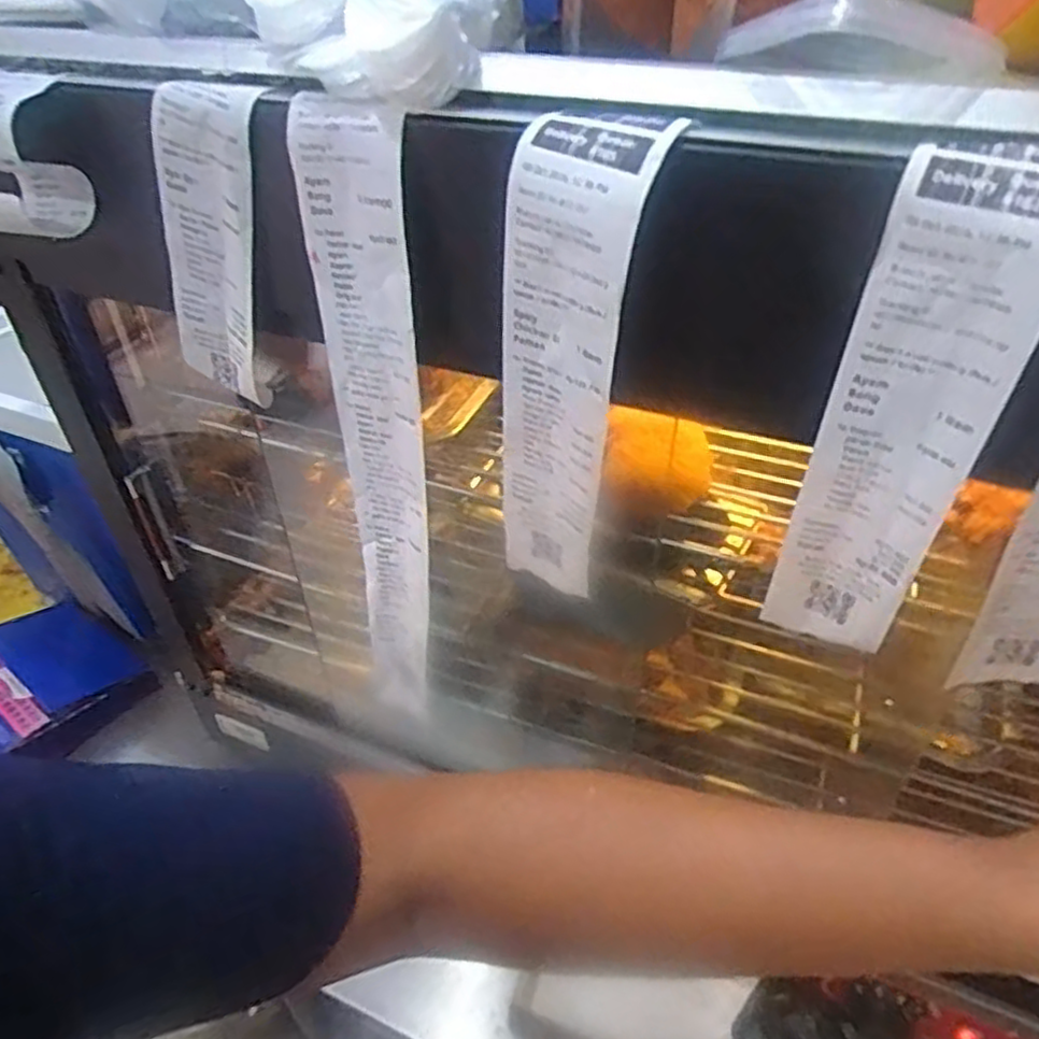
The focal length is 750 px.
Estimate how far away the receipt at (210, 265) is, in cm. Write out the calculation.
Edge pixels: (206, 82), (212, 382)
Physical size ≈ 15.4 cm
Apparent size = √((212 − 206)² + (382 − 82)²) = 300 px
Distance from the camera = focal length × physical size / apparent size = 750 × 15.4 / 300 = 38.5 cm
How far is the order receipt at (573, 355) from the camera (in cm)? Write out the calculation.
Edge pixels: (611, 115), (511, 570)
Physical size ≈ 21.4 cm
Apparent size = √((611 − 511)² + (570 − 115)²) = 466 px
Distance from the camera = focal length × physical size / apparent size = 750 × 21.4 / 466 = 34.4 cm
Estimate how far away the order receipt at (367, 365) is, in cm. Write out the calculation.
Edge pixels: (343, 100), (383, 697)
Physical size ≈ 32.1 cm
Apparent size = √((383 − 343)² + (697 − 100)²) = 598 px
Distance from the camera = focal length × physical size / apparent size = 750 × 32.1 / 598 = 40.3 cm
